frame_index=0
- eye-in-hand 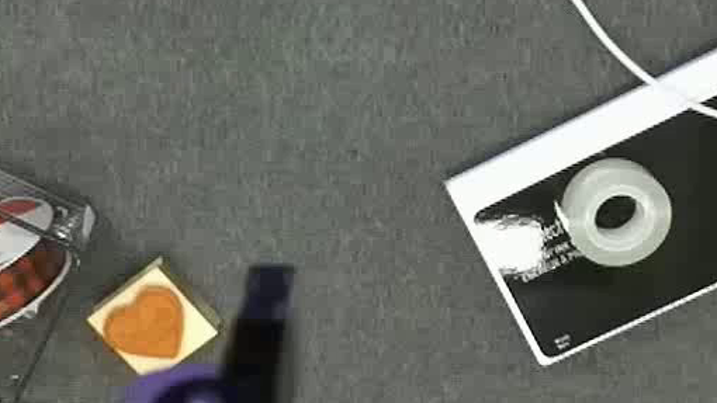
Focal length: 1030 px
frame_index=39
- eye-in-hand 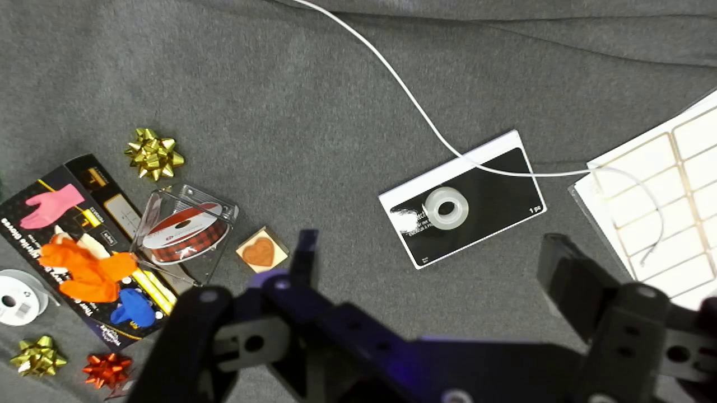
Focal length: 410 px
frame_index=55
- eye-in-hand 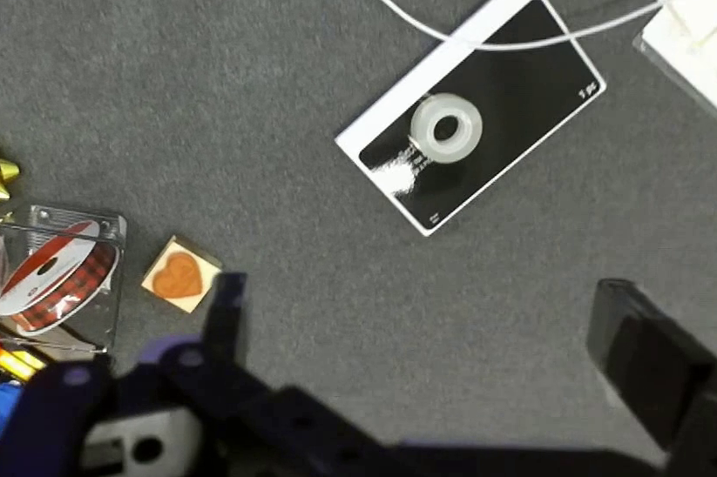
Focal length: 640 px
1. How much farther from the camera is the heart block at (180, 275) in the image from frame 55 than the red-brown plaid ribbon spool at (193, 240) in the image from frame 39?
7.9 centimeters
